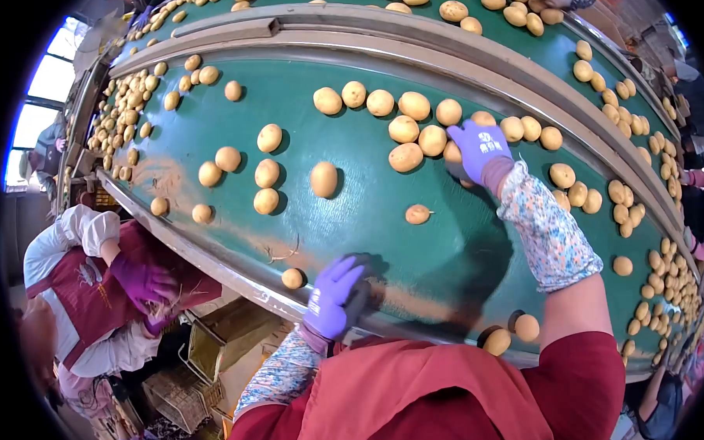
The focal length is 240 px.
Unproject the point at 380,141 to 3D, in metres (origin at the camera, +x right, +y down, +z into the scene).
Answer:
(0.053, -0.150, 0.437)

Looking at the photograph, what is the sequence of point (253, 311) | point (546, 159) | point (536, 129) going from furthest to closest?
point (253, 311)
point (546, 159)
point (536, 129)

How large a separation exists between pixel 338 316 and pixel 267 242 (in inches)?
9.43

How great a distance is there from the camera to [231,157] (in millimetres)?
444

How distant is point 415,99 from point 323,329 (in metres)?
0.417

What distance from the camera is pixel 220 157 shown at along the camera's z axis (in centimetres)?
44.0

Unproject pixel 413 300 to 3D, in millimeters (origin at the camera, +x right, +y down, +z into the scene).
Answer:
(116, 153, 423)

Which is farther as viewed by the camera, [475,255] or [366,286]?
[475,255]

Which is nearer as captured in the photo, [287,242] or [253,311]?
[287,242]

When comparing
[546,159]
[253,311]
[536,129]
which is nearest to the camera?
[536,129]

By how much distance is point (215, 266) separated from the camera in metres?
0.442

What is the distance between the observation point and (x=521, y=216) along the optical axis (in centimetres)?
24.6

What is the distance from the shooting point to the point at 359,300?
0.349 meters

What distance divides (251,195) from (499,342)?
0.599 meters

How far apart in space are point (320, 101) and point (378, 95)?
0.109 metres

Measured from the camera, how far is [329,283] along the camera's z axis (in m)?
0.346

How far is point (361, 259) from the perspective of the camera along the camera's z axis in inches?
14.52

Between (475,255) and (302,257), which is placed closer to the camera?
(475,255)

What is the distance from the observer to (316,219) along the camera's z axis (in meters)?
0.465

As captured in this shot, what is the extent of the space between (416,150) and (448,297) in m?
0.278

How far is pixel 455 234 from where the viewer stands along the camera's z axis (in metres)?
0.411

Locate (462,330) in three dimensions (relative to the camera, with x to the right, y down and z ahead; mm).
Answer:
(218, 220, 404)

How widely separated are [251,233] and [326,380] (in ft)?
1.157
